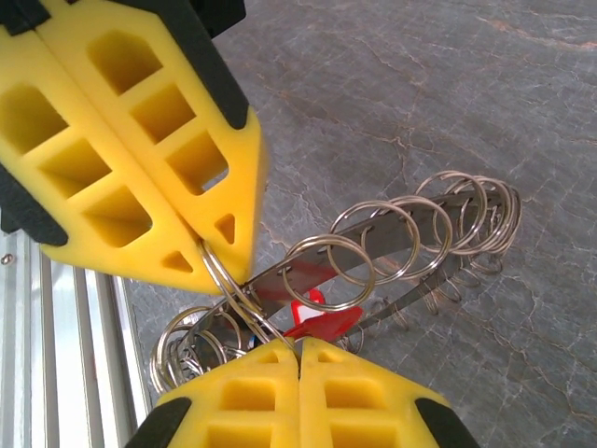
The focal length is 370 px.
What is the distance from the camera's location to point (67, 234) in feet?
0.240

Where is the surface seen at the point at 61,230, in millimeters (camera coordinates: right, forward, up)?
(-49, 73, -2)

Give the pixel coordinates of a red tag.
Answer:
[328,322]

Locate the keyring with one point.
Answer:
[414,233]

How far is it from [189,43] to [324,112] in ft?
0.873

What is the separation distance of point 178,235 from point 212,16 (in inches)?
3.12

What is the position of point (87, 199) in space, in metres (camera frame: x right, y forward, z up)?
(-0.043, 0.073, 0.004)

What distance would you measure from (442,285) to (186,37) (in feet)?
0.678

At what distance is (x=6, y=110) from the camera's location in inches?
2.66

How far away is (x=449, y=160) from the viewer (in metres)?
0.274

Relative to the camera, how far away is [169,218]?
77mm

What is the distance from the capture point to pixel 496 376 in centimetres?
19.7

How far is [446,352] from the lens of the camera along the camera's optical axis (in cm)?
20.9

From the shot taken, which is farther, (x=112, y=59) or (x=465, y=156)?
(x=465, y=156)

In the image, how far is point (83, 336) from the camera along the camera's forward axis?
26.7 cm

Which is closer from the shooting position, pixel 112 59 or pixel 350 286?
pixel 112 59

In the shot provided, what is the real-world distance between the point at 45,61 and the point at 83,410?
0.826 ft

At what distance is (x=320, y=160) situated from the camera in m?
0.300

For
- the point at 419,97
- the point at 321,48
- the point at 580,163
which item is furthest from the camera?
the point at 321,48
